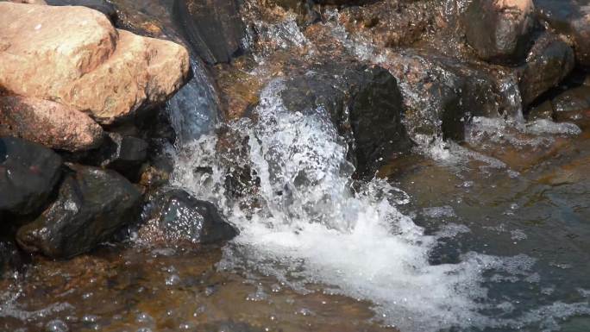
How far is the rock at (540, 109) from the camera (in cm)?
784.0
